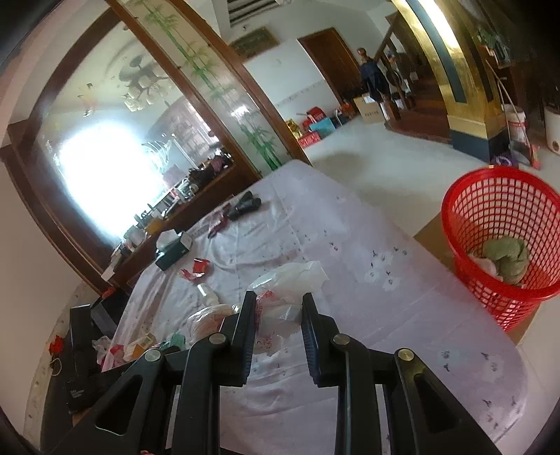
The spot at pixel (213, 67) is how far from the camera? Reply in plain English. In camera coordinates, the spot at pixel (213, 67) has a depth of 79.9 cm.
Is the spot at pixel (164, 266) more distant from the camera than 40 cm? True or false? True.
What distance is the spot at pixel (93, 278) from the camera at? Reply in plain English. The spot at pixel (93, 278) sits 123.8 cm from the camera.
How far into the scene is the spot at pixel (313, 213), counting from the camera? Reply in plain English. The z-distance from the camera to the spot at pixel (313, 213) is 41.5 cm.
